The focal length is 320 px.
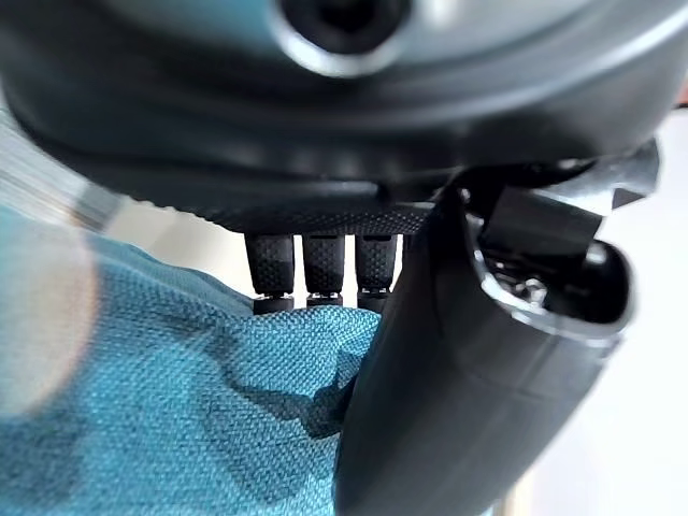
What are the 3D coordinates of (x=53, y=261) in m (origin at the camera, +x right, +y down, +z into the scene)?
(-0.105, -0.003, 0.112)

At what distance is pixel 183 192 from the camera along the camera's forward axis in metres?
0.063

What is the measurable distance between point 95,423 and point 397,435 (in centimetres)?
8.8

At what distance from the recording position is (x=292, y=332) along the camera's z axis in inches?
3.94

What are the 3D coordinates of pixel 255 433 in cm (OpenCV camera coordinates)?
(-2.8, 4.3, 8.6)

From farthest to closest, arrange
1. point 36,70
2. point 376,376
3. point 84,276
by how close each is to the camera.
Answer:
point 84,276 > point 376,376 > point 36,70

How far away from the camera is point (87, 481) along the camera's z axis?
0.085 meters

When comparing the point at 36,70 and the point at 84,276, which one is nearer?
the point at 36,70

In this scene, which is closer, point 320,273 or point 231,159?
point 231,159

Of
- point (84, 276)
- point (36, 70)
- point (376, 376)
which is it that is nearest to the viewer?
point (36, 70)

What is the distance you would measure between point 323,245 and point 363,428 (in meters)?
0.068

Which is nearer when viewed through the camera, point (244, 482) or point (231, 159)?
point (231, 159)

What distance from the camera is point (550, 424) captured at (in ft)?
0.205

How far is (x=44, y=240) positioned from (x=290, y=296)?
0.296ft

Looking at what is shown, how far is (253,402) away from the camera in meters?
0.088

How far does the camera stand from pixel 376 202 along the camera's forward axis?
69 millimetres

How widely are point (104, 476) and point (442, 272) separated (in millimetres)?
104

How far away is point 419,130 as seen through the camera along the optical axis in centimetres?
5.0

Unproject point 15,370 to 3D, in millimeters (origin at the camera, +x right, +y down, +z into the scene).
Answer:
(-103, 30, 96)

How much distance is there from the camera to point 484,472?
0.227 ft

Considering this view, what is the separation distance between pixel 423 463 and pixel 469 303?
0.041m

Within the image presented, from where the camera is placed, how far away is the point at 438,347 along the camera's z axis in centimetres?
6.3

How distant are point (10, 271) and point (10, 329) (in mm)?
21
